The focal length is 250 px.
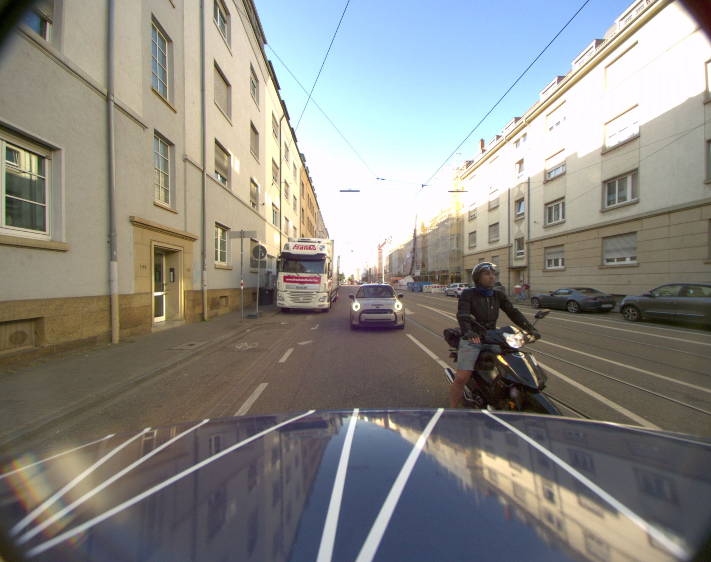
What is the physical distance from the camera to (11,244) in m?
4.08

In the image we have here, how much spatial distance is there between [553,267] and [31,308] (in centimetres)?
2432

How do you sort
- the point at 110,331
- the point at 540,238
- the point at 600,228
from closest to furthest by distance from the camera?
the point at 110,331, the point at 600,228, the point at 540,238

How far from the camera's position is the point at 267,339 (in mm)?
7194

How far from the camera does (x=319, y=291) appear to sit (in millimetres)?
11466

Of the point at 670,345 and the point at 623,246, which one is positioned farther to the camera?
the point at 623,246

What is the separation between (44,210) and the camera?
450cm

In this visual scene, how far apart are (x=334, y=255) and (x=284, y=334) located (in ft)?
22.9

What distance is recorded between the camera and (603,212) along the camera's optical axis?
14.2m

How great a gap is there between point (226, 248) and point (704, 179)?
20409 millimetres

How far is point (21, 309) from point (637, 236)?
21.6 metres

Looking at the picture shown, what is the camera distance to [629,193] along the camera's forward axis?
520 inches

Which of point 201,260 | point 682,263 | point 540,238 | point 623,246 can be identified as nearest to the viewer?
point 201,260

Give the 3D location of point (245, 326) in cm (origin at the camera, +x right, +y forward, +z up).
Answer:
(-387, 864, -149)

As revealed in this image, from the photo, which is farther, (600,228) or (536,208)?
(536,208)

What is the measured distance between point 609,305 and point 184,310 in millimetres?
17330

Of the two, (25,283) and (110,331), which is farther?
(110,331)

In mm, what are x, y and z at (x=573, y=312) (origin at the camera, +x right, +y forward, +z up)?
(10569, 12161, -1418)

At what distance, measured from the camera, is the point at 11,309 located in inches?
155

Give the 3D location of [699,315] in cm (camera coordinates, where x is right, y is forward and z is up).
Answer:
(1066, 777, -99)

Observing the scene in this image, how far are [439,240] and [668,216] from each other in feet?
76.4

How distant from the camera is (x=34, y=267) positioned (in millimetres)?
4245

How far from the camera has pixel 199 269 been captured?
8.96m
